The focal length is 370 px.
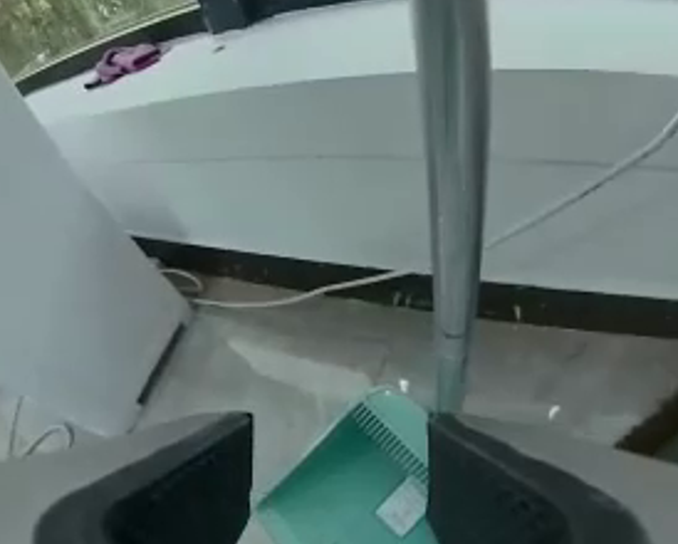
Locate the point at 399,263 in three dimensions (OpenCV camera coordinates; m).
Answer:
(0.082, -0.011, 0.501)

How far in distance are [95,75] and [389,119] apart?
28.97 inches

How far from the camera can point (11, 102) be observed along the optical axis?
346 mm

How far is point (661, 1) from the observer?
0.973 ft

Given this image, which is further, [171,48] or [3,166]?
[171,48]

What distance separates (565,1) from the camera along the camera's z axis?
0.334 m

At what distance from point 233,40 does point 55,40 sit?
0.822 meters

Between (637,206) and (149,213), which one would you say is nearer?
(637,206)

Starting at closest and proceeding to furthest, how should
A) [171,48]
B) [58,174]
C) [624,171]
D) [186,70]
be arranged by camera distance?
[624,171] < [58,174] < [186,70] < [171,48]

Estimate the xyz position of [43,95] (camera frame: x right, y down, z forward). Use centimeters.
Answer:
(-79.9, -45.1, 78.2)

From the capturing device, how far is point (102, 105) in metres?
0.489

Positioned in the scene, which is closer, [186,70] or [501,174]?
[501,174]

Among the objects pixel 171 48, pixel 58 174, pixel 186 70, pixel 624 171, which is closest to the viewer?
pixel 624 171

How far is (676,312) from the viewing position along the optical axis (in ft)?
1.263

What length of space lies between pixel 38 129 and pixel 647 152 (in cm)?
68.0

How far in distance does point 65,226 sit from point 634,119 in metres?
0.657

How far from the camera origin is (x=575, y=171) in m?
0.304

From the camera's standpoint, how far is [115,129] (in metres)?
0.478

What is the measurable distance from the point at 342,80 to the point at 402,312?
14.41 inches

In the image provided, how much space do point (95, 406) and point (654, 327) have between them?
32.02 inches

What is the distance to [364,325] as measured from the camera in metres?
0.580

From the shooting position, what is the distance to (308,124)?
36.8cm

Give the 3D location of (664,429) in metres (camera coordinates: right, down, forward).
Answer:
(0.404, 0.210, 0.370)
